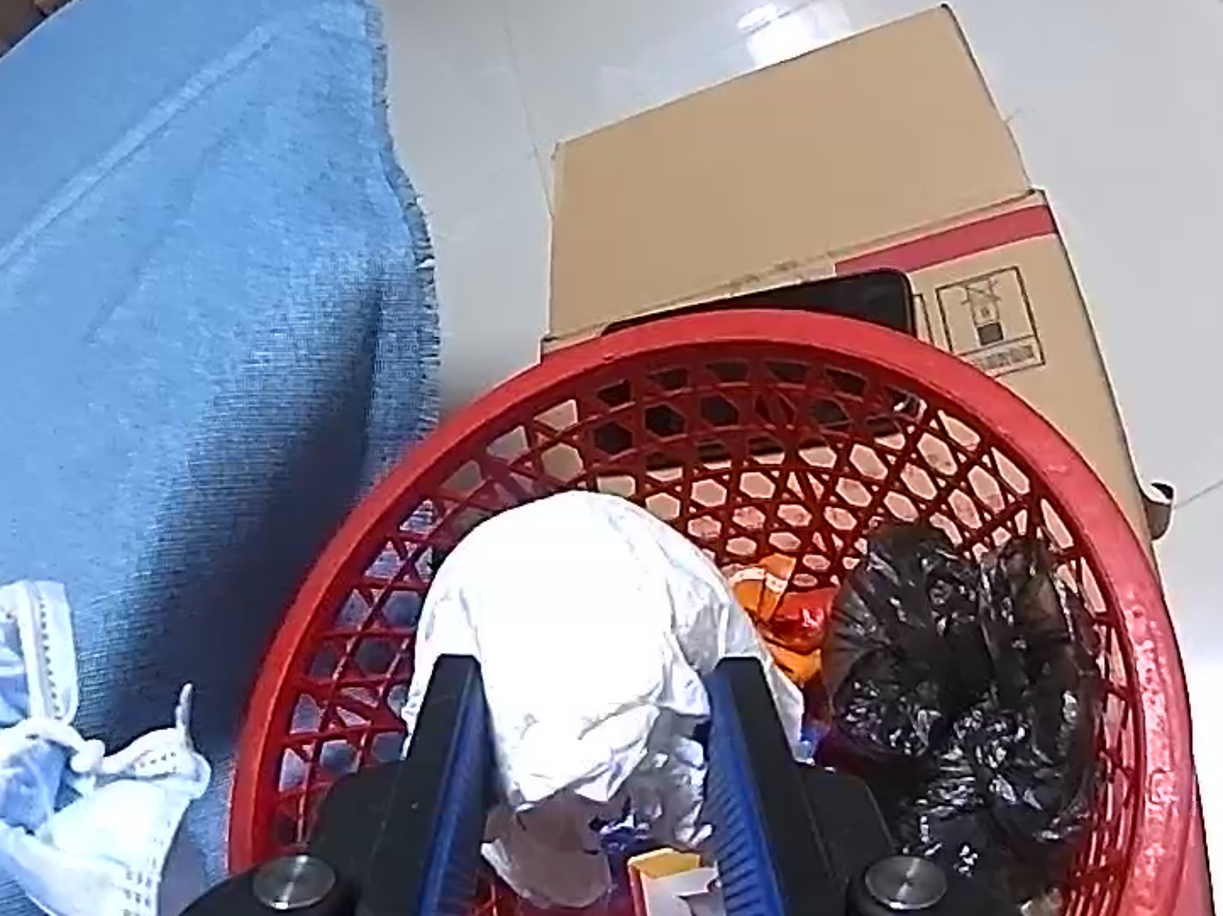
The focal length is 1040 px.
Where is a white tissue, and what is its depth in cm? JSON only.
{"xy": [590, 618], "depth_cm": 12.5}
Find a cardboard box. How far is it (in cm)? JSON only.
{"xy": [873, 151], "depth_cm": 44.5}
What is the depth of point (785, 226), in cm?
45.0
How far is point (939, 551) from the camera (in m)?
0.26
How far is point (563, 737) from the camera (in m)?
0.12
